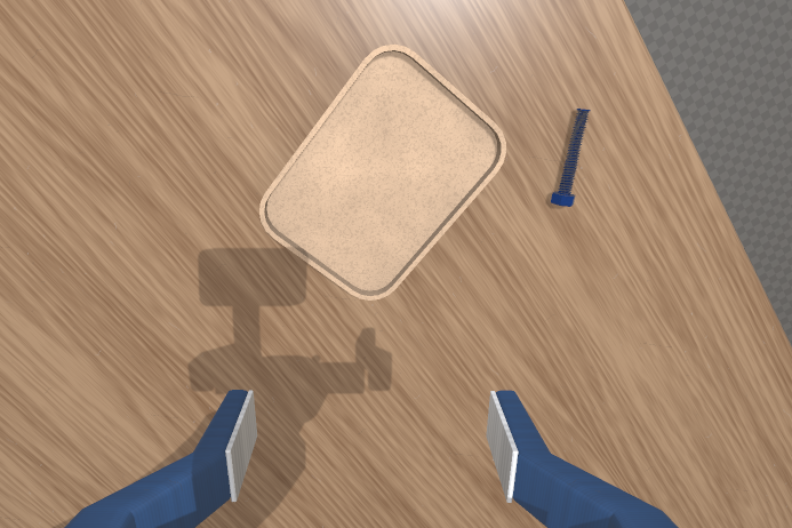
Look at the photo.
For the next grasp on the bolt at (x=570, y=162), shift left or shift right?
right
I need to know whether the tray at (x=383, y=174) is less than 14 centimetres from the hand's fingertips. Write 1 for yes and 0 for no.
0
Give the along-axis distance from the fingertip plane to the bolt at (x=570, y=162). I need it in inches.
7.1 inches
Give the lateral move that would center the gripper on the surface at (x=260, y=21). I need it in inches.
2.4 inches to the left
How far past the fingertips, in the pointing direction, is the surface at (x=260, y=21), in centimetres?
18.7 centimetres
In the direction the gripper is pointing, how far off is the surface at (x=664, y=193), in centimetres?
19.1 centimetres
